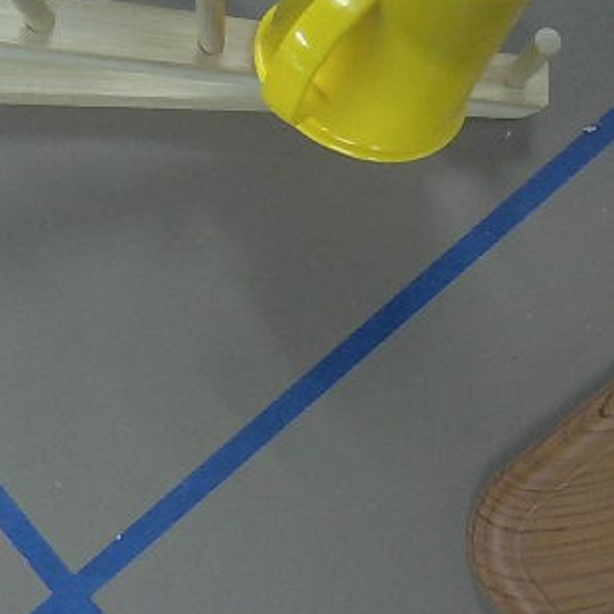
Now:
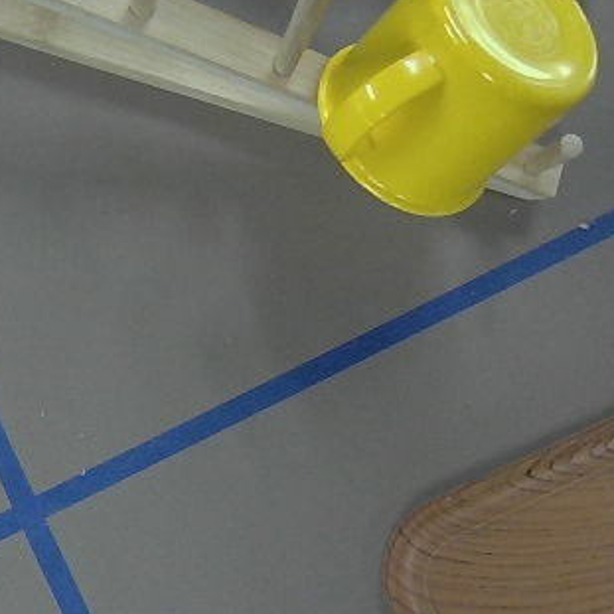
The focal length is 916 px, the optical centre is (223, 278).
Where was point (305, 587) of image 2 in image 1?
[390, 600]
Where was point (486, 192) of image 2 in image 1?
[469, 120]
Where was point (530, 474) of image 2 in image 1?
[603, 414]
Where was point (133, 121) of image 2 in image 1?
[76, 148]
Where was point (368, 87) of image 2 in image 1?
[297, 34]
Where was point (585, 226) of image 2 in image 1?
[591, 128]
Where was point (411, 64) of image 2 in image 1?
out of view
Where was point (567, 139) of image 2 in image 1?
[541, 35]
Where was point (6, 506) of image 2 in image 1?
[47, 593]
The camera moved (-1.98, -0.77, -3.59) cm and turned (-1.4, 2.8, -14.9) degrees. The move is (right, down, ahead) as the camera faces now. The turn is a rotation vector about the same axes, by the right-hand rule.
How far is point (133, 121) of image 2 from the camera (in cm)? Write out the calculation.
In image 1: (76, 148)
Lens distortion: small
Corrected for the turn = (76, 148) rotated by (1.4, -2.8, 14.9) degrees = (71, 84)
Disparity in x = 71 - 133 = -62 px
Pixels from centre = 71 - 223 = -152 px
Depth = (focal length · move right - pixels from centre · move ahead) / disparity = (916 · (-1.98) - (-152) · (-3.59)) / (-62) = (-1813.68 - 545.68) / (-62) = -2359.36 / (-62) = 38.1 cm
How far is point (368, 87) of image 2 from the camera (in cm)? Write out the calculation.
In image 1: (297, 34)
Lens distortion: small
Corrected for the turn = (297, 34) rotated by (1.4, -2.8, 14.9) degrees = (316, 33)
Disparity in y = 33 - 87 = -54 px
Pixels from centre = 33 - 278 = -245 px
Depth = (focal length · move down - pixels from centre · move ahead) / disparity = (916 · (-0.77) - (-245) · (-3.59)) / (-54) = (-705.32 - 879.55) / (-54) = -1584.87 / (-54) = 29.3 cm
